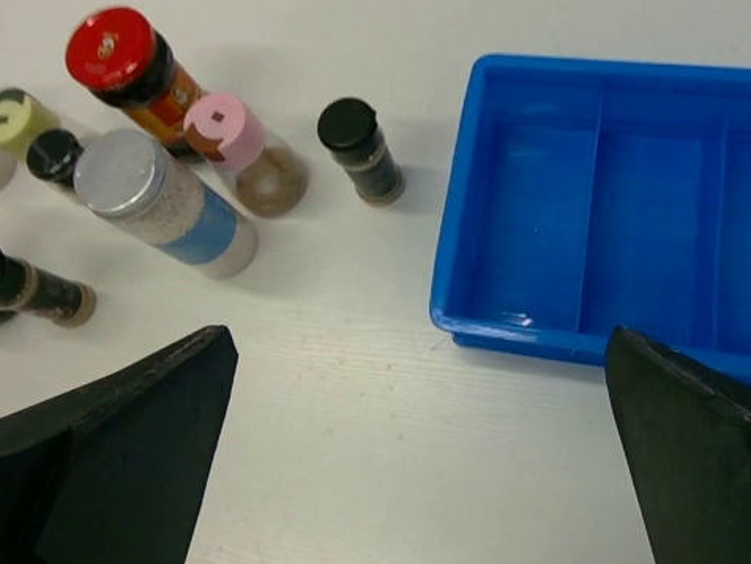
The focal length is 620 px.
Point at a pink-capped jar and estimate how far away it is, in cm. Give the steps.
Location: (265, 174)
Edges: (194, 103), (294, 204)
Apparent span = sqrt((294 - 194)^2 + (204 - 103)^2) = 142 px
True span ≈ 11.3 cm
Distance = focal length * true span / apparent span = 620 * 11.3 / 142 = 49.3 cm
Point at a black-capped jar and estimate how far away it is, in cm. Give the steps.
Location: (349, 131)
Edges: (342, 166), (384, 137)
Apparent span = sqrt((384 - 342)^2 + (166 - 137)^2) = 51 px
True span ≈ 3.5 cm
Distance = focal length * true span / apparent span = 620 * 3.5 / 51 = 42.5 cm
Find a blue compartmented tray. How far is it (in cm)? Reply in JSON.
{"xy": [728, 214], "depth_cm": 45.0}
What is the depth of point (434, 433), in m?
0.443
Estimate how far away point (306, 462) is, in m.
0.452
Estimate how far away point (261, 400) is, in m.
0.471
